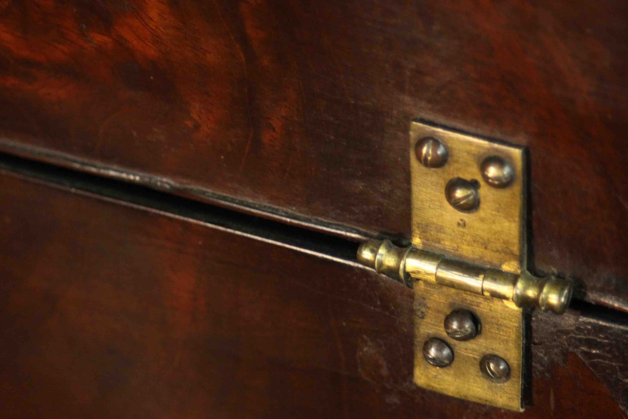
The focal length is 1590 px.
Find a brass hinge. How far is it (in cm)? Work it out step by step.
Pixel: (468, 265)
Edges: (455, 131), (481, 402)
Size in pixels = sqrt((481 - 455)^2 + (402 - 131)^2) = 272 px
Physical size ≈ 4.9 cm
Distance from the camera = focal length * physical size / size in pixels = 1590 * 4.9 / 272 = 28.6 cm
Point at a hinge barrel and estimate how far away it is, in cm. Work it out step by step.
Pixel: (464, 277)
Edges: (356, 253), (569, 299)
Size in pixels = sqrt((569 - 356)^2 + (299 - 253)^2) = 218 px
Physical size ≈ 3.9 cm
Distance from the camera = focal length * physical size / size in pixels = 1590 * 3.9 / 218 = 28.4 cm
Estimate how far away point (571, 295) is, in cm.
27.8
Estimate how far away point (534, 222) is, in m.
0.28
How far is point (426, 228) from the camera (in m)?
0.29
